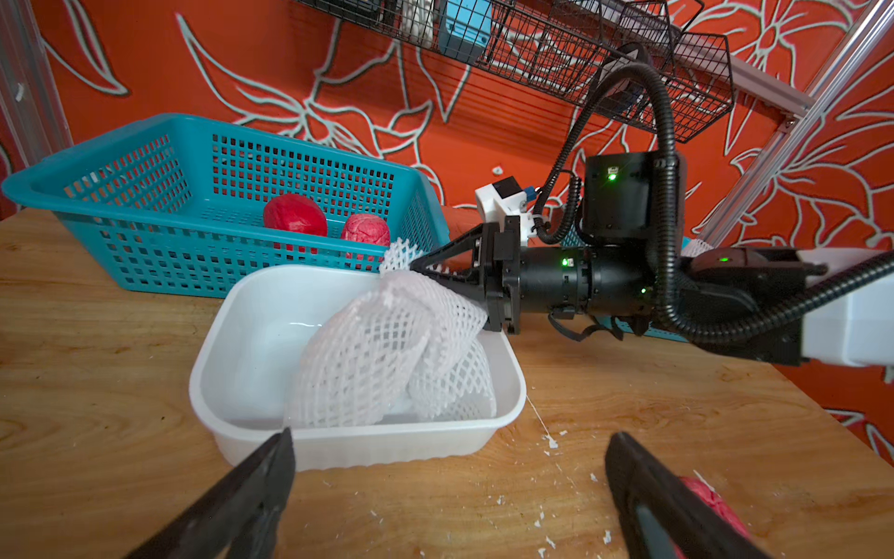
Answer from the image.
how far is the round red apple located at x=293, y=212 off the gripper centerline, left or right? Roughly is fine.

0.19 metres left

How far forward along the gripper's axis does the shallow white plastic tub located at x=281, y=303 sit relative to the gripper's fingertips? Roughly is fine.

0.20 metres

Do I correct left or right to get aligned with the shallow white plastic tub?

left

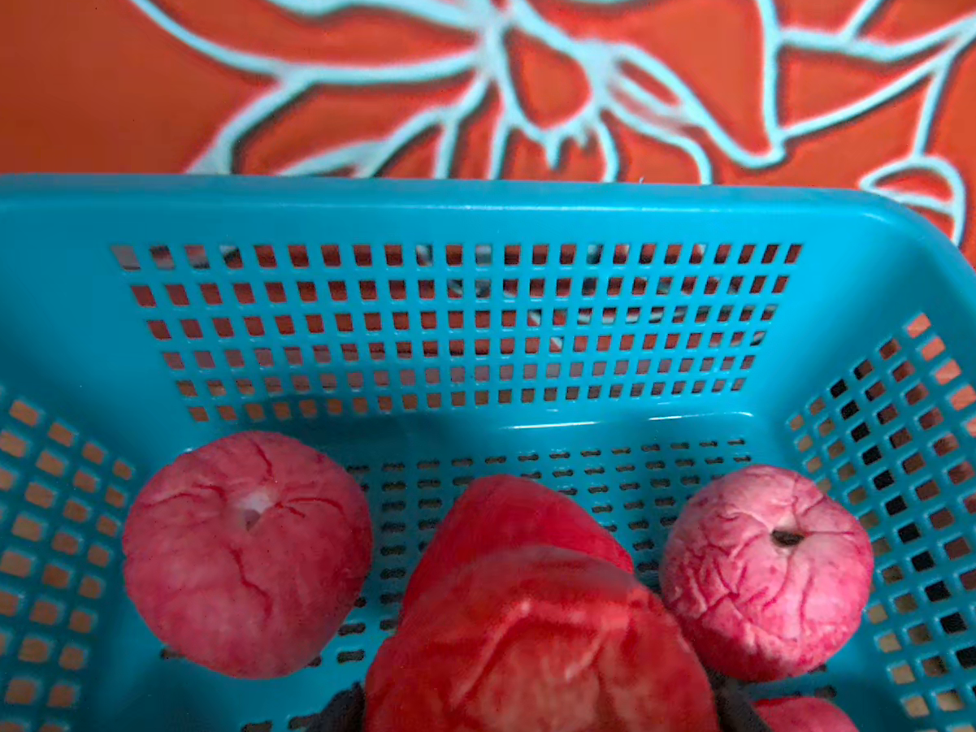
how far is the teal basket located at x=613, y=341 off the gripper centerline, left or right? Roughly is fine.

0.03 metres right

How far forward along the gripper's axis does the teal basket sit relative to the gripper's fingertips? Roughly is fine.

0.16 metres

